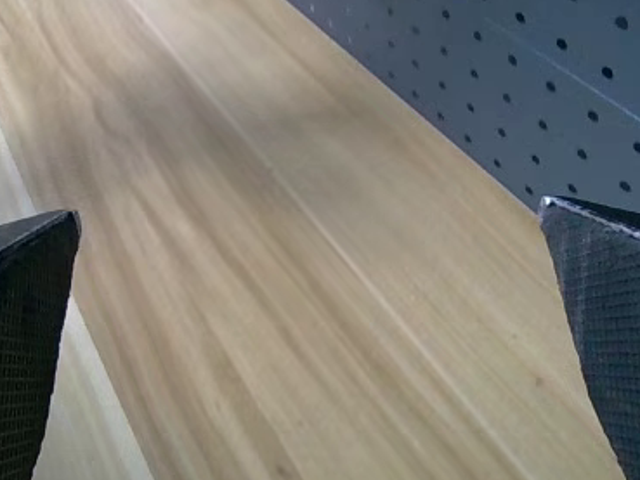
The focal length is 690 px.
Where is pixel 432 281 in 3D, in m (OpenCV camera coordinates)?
(0.056, 0.020, 0.357)

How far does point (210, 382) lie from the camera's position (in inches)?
13.25

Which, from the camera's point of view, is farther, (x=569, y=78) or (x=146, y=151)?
(x=146, y=151)

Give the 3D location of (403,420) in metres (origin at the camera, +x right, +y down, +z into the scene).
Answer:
(0.036, 0.080, 0.317)

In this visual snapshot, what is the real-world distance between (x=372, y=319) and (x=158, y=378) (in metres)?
0.11

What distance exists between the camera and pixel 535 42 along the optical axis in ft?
1.05

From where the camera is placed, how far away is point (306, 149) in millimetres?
417

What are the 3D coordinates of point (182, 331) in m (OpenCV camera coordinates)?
(-0.071, 0.047, 0.354)

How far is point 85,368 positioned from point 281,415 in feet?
0.34

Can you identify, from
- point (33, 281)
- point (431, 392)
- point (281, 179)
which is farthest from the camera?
point (281, 179)

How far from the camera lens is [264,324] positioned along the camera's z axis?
1.157ft

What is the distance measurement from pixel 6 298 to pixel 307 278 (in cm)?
29.5

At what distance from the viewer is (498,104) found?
0.37m

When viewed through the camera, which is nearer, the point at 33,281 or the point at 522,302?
the point at 33,281

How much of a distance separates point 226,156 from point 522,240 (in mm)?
179

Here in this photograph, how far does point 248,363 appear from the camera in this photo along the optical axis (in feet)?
1.12

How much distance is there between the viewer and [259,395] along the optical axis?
331 mm

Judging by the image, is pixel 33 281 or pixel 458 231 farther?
pixel 458 231

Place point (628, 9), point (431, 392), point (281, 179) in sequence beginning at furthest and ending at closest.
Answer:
point (281, 179) → point (431, 392) → point (628, 9)

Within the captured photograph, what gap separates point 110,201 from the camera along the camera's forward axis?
16.18 inches

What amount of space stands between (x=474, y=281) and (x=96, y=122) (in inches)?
10.68

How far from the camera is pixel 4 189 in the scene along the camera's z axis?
0.43 m

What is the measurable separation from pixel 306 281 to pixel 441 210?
0.08m
